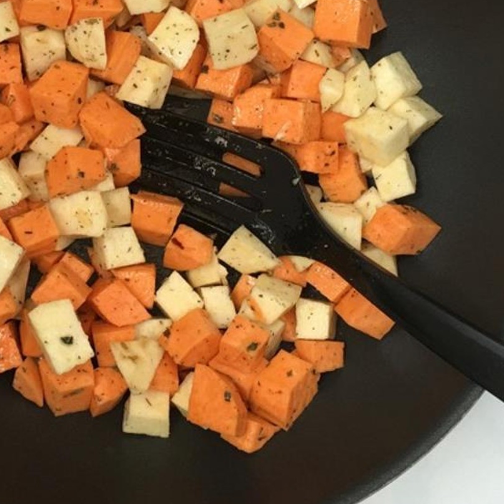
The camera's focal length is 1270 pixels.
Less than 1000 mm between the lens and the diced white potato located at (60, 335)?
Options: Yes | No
Yes
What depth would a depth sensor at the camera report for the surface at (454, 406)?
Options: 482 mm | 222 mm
482 mm
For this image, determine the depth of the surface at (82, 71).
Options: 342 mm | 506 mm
506 mm
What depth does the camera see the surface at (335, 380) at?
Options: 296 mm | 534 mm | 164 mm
534 mm
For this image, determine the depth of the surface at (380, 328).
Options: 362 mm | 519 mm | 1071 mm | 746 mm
519 mm
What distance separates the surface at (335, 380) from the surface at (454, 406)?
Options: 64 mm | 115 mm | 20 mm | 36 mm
64 mm
